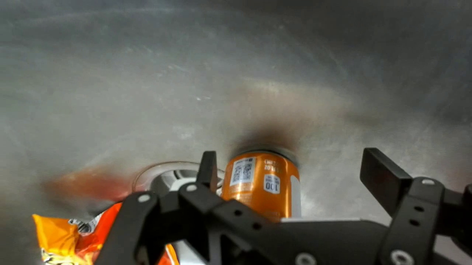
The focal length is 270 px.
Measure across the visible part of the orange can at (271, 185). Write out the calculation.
Real size ≈ 5.5 cm
Edges: (225, 174), (300, 193)
Size in pixels = √((300 - 225)² + (193 - 174)²) = 77 px
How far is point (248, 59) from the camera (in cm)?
14.6
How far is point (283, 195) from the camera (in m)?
0.171
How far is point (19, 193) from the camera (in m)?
0.240
